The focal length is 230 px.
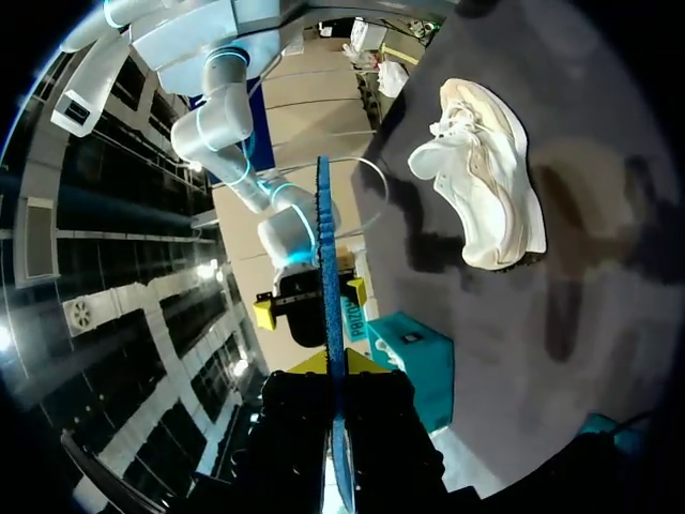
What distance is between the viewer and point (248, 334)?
6737 millimetres

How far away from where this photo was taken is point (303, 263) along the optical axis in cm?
43.2

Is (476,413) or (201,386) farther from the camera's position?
(201,386)

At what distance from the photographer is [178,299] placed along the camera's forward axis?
468.6 centimetres

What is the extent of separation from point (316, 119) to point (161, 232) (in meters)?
4.852

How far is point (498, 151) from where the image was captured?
197 millimetres

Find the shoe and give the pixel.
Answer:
(482, 187)

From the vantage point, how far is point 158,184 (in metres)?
4.266

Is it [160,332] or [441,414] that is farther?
[160,332]

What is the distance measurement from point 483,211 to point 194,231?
7127mm

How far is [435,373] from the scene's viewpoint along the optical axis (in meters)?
0.480

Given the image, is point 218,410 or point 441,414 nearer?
point 441,414

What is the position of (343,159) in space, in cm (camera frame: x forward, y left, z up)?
(215.1, -2.6, 105.8)

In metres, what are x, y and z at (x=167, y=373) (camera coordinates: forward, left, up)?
(3.626, 4.010, -2.568)

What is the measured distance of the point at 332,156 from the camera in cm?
216.7

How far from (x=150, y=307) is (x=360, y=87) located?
223.81 inches

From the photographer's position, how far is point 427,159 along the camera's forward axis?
24.1 cm

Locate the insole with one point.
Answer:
[325, 311]

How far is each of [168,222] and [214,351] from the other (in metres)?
3.980
